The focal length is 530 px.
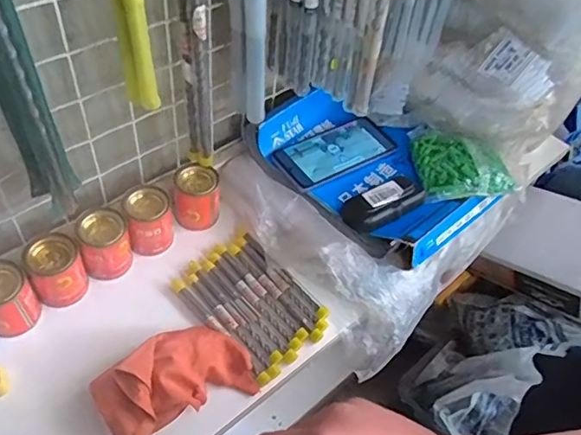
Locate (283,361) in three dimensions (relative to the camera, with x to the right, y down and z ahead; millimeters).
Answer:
(-8, 158, 569)

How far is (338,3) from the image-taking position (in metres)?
0.570

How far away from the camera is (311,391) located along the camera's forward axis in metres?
0.811

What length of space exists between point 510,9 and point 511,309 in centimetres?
41.7

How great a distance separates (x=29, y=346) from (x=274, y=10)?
1.516 ft

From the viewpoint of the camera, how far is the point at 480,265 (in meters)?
0.870

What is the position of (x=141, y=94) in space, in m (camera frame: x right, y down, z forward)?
(-0.147, -0.121, 0.526)

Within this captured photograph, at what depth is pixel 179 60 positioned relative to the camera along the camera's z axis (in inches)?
22.78

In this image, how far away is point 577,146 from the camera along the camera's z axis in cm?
126.6

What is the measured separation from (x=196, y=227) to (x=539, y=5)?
0.525 meters

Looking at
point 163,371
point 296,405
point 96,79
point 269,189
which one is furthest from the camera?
point 296,405

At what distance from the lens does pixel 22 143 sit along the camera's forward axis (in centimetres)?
48.0

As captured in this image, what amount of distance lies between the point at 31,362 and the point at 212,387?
19.5cm

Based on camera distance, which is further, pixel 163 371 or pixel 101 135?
pixel 101 135

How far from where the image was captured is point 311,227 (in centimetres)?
65.2

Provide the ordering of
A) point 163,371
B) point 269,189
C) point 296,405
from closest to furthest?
1. point 163,371
2. point 269,189
3. point 296,405

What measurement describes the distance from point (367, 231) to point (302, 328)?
0.139 metres

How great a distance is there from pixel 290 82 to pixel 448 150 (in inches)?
9.13

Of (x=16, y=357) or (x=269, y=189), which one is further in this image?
(x=269, y=189)

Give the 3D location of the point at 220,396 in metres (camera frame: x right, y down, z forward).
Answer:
(-0.074, 0.189, 0.544)

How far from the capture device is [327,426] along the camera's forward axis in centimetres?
29.7

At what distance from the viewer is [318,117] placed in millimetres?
760

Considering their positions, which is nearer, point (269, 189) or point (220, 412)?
point (220, 412)
